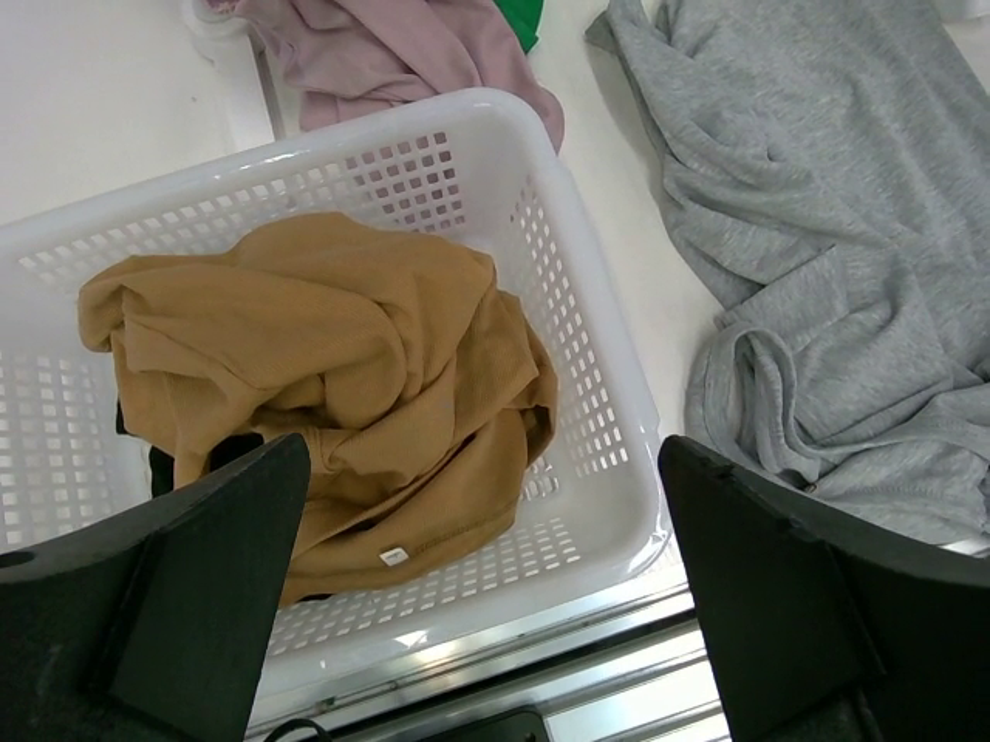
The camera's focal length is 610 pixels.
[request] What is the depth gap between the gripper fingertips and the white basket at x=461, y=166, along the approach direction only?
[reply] It's 24.2 cm.
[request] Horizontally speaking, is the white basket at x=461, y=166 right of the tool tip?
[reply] nope
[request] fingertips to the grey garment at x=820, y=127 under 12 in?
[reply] nope
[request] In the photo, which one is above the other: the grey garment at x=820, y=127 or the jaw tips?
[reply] In the photo, the grey garment at x=820, y=127 is above the jaw tips.
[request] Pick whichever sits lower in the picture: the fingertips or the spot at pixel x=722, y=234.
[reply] The fingertips are lower in the picture.
